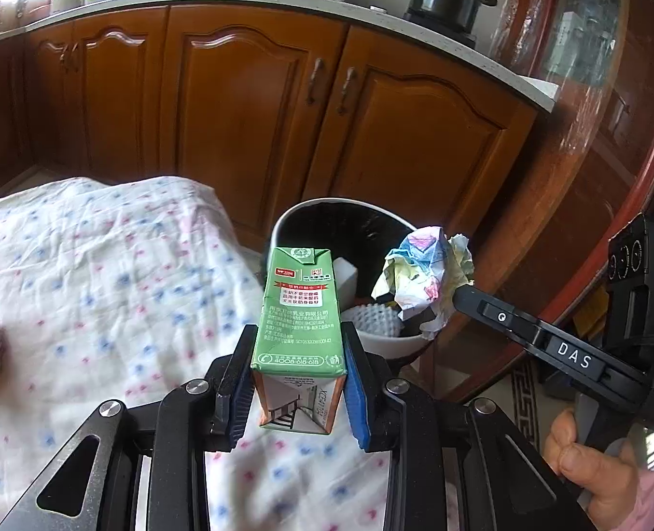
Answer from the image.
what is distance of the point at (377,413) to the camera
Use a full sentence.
The point at (377,413) is at a depth of 7.4 centimetres.

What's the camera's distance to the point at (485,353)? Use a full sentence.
Measured from the camera, the point at (485,353) is 82.9 centimetres away.

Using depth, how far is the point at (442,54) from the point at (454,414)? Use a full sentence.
The actual distance between the point at (442,54) and the point at (454,414) is close to 63.9 centimetres.

